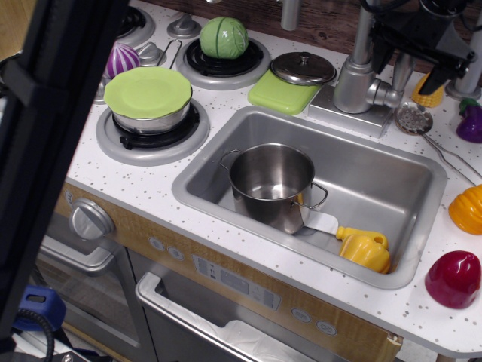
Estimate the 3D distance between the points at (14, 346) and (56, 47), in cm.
12.8
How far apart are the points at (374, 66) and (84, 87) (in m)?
0.40
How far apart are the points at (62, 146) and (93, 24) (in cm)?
4.4
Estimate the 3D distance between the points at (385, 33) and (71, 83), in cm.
38.0
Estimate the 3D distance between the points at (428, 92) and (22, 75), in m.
0.42
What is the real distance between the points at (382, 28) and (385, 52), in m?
0.02
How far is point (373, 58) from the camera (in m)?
0.48
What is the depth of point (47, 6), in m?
0.14
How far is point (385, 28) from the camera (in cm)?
45.4
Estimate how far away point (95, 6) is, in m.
0.14
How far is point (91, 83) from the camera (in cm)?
15.8
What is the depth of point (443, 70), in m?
0.44
